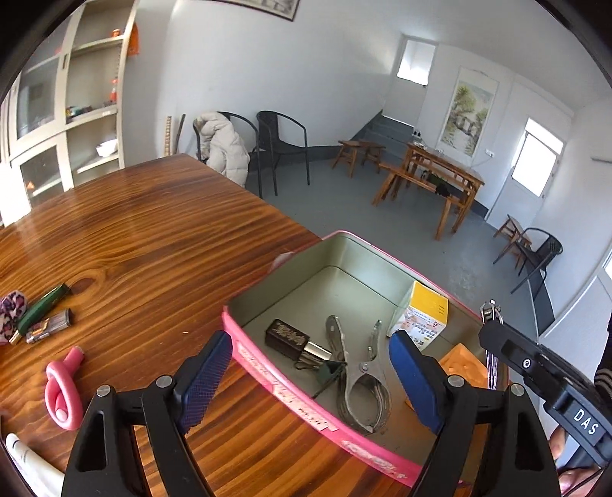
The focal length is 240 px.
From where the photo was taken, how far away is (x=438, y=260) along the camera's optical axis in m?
1.93

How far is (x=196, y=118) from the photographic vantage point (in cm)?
142.5

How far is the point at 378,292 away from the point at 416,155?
3031 mm

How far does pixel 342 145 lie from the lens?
11.042ft

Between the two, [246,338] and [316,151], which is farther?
[316,151]

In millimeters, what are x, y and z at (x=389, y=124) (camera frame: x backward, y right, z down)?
(-3663, 1524, -2741)

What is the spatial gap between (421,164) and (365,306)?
2.90 metres

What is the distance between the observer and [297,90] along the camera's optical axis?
2.14m

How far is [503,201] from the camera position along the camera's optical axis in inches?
118.35

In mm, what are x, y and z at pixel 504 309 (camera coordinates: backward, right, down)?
(-1642, 1851, 384)

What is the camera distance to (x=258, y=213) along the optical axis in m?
0.39

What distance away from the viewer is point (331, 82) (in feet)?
7.82

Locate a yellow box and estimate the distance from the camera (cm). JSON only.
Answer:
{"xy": [425, 314], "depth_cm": 20.8}

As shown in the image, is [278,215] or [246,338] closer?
[246,338]

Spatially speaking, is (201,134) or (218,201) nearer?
(218,201)

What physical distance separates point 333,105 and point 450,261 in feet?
8.39

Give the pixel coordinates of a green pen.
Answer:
(42, 306)

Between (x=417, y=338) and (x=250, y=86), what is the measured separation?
8.067ft

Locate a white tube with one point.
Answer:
(27, 463)

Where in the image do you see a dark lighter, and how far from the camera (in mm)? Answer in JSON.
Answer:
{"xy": [289, 338], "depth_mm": 202}

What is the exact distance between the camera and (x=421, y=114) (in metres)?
3.34

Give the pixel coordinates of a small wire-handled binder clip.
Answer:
(327, 373)

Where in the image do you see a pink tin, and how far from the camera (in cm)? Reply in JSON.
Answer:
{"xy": [291, 386], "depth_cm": 13.7}
